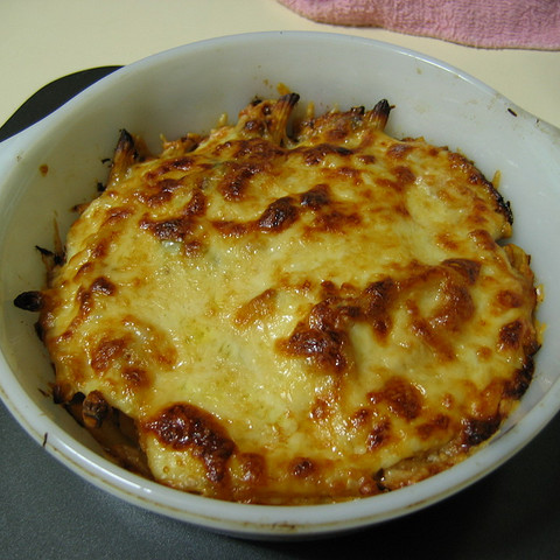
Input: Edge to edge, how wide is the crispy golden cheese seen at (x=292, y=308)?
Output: Approx. 0.165 m
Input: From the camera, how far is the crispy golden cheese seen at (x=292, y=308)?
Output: Approx. 0.297 m
